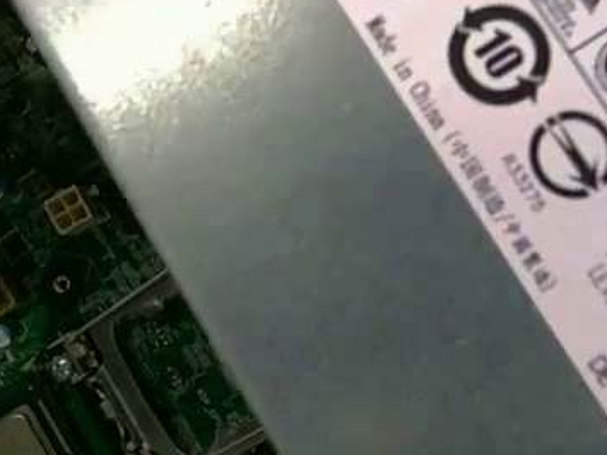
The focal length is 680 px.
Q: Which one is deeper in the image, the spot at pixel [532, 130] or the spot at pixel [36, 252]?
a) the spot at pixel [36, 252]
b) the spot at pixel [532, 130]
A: a
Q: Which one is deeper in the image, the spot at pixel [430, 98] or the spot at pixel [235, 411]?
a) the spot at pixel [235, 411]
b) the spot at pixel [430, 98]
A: a
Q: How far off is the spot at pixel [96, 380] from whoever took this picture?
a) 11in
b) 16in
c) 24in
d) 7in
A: d
